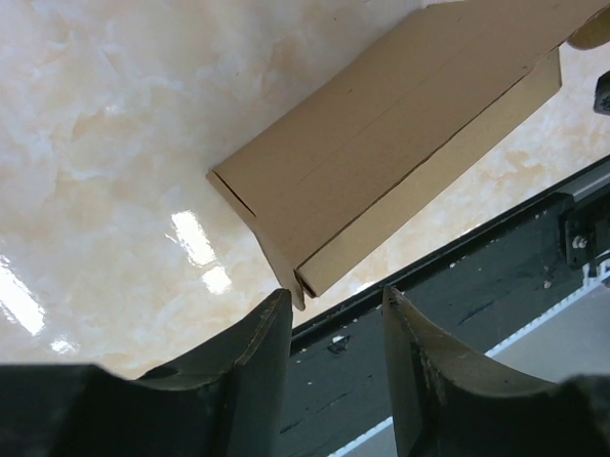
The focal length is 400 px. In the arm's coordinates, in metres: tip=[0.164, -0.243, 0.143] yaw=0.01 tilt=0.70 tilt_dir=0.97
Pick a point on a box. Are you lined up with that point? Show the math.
Box: pixel (326, 183)
Spot straight below the gripper: (303, 269)
Error right in the image ≈ 0.008 m
Error up in the image ≈ 0.039 m
Image right, in the arm's axes = (cos(yaw), sin(yaw)) = (cos(0.01), sin(0.01)) = (1.000, 0.010)
Image up, in the arm's axes = (-sin(yaw), cos(yaw)) = (-0.010, 1.000)
Move = error right * image right + error up * image up = 0.008 * (1.000, 0.010) + 0.039 * (-0.010, 1.000) = (0.008, 0.039) m
New position = tip + move = (0.164, -0.243) + (0.008, 0.039) = (0.172, -0.204) m
Distance to move = sqrt(0.008^2 + 0.039^2) = 0.040 m
Lined up (within 0.02 m)? 0.040 >= 0.02, so no
